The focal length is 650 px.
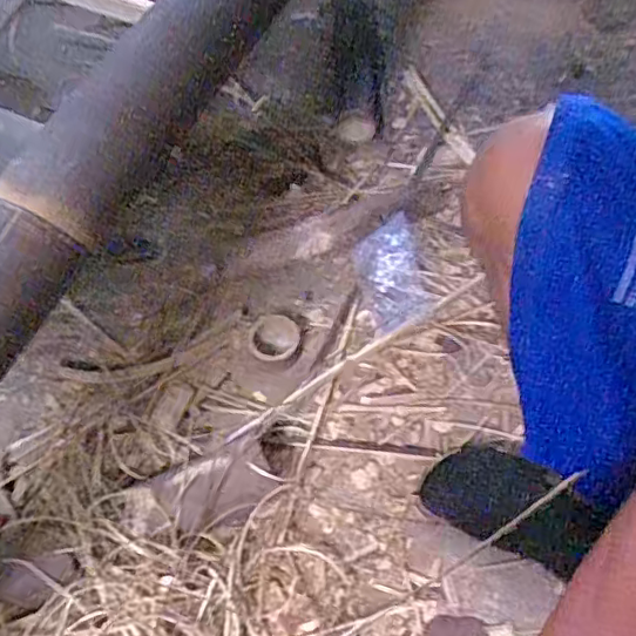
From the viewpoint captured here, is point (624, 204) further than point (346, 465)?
No

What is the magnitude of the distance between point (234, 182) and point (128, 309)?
0.738 ft

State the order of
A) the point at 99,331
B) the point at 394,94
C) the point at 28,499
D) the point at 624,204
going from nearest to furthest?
the point at 624,204
the point at 28,499
the point at 99,331
the point at 394,94

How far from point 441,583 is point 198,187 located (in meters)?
0.59

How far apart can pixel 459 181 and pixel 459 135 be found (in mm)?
81

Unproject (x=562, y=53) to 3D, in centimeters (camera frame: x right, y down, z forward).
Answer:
(34.5, -37.3, 92.0)

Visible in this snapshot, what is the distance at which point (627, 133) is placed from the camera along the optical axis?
15.48 inches

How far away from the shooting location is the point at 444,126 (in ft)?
3.00

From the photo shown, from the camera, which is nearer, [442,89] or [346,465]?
[346,465]

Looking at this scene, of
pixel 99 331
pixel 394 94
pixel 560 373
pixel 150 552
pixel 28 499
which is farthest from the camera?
pixel 394 94

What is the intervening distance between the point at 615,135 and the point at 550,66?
60.5 centimetres

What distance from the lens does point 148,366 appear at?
0.79 metres

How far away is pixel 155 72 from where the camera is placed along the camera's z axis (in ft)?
3.15

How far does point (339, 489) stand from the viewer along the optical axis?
0.72 meters

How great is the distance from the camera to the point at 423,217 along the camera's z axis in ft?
2.72

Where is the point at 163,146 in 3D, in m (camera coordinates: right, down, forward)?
(-0.216, -0.241, 0.916)

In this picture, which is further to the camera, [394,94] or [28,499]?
[394,94]

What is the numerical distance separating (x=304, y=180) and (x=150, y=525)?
19.11 inches

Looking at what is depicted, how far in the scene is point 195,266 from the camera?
0.84 metres

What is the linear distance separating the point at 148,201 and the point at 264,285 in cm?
21.8

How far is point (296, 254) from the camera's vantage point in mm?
819

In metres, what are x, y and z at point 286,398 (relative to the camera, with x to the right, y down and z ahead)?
(-0.036, 0.094, 0.764)

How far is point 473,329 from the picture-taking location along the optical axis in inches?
30.63
